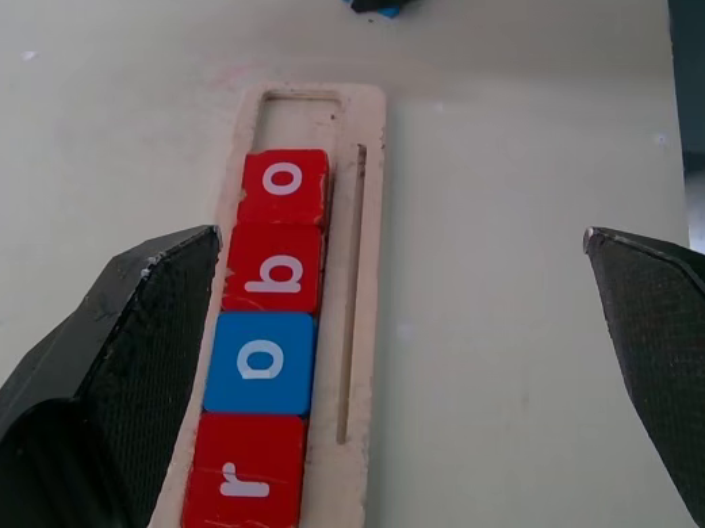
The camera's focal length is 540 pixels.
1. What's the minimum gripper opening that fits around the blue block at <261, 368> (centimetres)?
Roughly 3.1 centimetres.
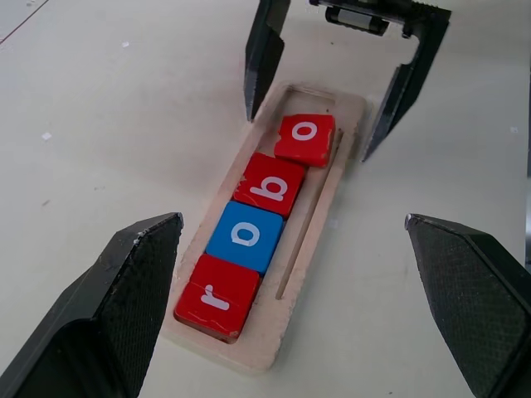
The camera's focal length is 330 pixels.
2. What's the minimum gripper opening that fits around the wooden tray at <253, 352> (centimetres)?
Roughly 5.9 centimetres.
